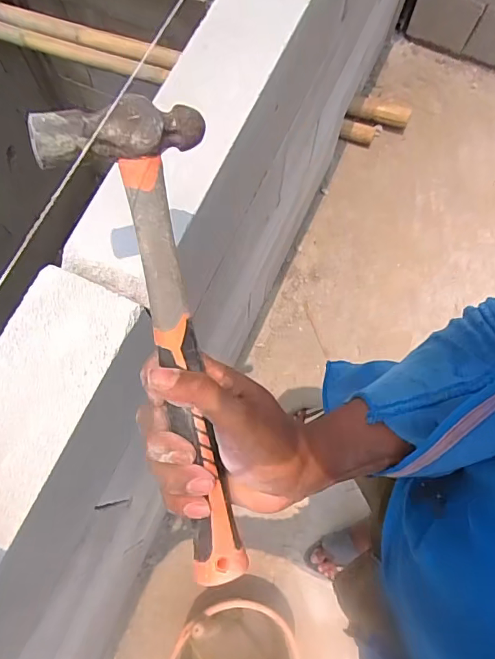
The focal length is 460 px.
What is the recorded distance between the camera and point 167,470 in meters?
0.30

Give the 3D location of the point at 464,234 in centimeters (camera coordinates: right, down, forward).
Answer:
(73.8, -32.3, 157.4)

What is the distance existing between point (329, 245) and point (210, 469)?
1371 mm

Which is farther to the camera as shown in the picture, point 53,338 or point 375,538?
point 375,538

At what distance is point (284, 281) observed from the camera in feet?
5.07

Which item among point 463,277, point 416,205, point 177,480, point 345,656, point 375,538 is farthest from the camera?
point 416,205

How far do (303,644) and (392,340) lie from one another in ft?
2.92

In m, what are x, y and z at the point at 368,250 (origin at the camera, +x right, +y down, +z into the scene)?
(0.409, -0.266, 1.563)

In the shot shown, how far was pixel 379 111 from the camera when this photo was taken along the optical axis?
169.5 centimetres

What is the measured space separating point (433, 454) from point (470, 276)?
134.8cm

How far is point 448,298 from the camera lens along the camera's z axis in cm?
148.2

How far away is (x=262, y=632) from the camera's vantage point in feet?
4.25

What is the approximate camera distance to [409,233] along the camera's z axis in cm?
157.9

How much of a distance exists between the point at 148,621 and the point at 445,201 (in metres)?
1.62

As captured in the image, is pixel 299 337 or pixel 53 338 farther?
pixel 299 337

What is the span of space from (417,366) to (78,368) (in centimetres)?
28.4

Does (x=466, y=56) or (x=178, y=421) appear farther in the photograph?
(x=466, y=56)

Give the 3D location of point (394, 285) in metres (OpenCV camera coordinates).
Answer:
(0.478, -0.142, 1.500)

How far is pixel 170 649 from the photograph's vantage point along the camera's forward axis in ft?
4.10

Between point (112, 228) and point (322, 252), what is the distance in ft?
3.98

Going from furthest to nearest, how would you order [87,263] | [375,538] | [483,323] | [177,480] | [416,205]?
[416,205] > [375,538] > [87,263] > [483,323] > [177,480]

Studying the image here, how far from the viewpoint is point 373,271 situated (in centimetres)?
153.8

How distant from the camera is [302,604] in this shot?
4.122 feet
